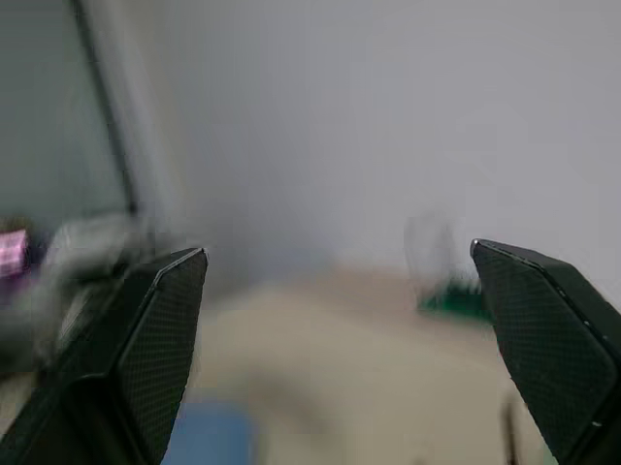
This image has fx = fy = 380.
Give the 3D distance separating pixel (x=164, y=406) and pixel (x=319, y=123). 0.845 m
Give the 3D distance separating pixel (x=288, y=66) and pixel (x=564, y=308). 0.915 m
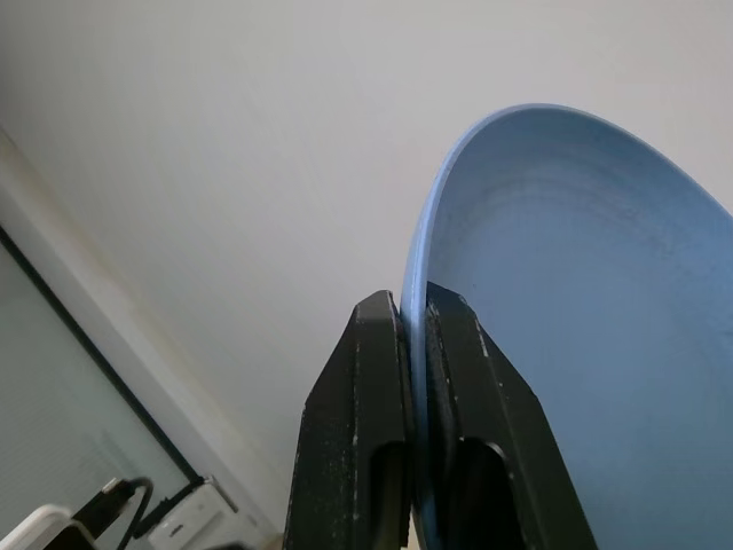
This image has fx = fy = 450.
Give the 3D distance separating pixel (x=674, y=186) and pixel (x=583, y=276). 0.058 m
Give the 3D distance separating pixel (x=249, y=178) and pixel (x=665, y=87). 0.656 m
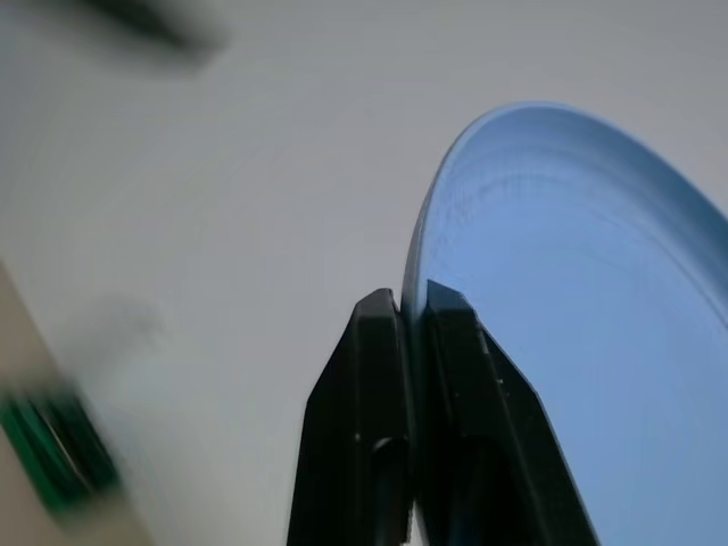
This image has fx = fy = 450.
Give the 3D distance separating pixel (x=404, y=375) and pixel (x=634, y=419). 0.118 m
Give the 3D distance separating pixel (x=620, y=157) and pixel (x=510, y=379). 0.150 m
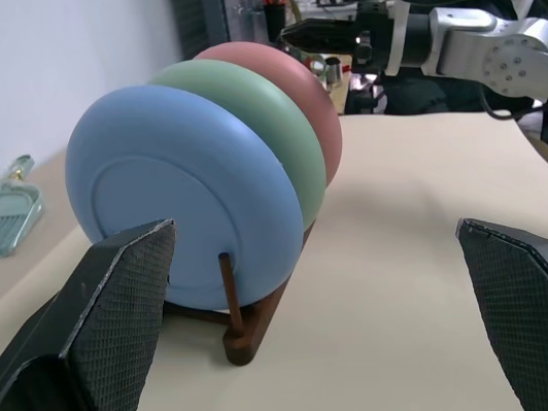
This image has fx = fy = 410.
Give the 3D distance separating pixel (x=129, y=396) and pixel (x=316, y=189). 0.275 m
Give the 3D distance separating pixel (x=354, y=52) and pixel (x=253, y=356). 0.283 m
